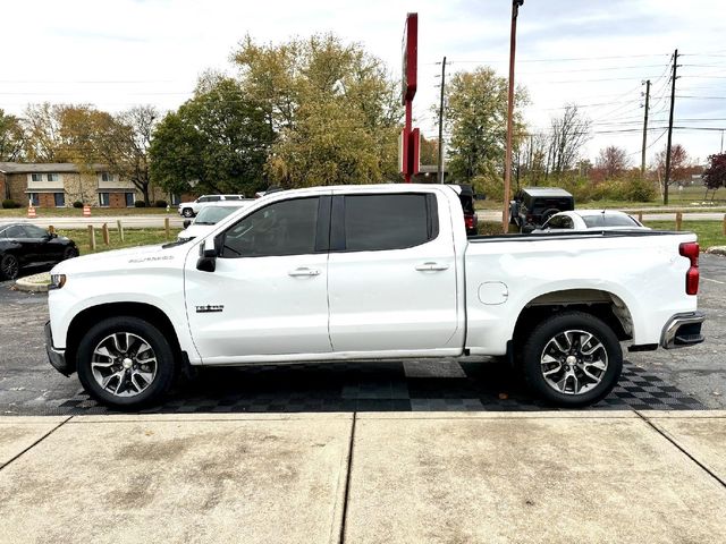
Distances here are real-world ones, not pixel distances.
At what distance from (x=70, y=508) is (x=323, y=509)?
54.5 inches

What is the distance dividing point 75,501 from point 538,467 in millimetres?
2675

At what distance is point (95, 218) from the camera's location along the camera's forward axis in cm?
4281

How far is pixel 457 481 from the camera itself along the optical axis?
3.32 meters

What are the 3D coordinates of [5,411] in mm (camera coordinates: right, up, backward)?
(-3091, -1210, -4949)

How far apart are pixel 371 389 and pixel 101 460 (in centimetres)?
240

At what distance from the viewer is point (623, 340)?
510cm

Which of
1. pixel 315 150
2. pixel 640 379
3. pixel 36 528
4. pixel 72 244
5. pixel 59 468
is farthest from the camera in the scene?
pixel 315 150

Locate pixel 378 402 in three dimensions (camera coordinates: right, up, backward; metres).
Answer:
(0.13, -1.12, -4.91)

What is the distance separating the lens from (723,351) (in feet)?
21.6

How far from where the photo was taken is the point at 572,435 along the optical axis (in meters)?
3.90

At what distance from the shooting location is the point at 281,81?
4256cm

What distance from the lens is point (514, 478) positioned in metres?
3.34

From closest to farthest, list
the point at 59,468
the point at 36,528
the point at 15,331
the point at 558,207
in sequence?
the point at 36,528, the point at 59,468, the point at 15,331, the point at 558,207

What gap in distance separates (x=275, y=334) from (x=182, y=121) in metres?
50.5

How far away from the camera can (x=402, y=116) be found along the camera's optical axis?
1850 inches

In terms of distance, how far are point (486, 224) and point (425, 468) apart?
1010 inches

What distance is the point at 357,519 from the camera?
116 inches

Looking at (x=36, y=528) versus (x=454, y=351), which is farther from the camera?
(x=454, y=351)

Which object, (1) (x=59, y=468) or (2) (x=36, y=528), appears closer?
(2) (x=36, y=528)

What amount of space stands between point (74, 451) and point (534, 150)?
245 ft

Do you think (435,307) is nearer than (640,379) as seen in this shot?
Yes

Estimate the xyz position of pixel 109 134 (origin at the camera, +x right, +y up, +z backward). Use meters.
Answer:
(-28.70, 15.60, -64.88)
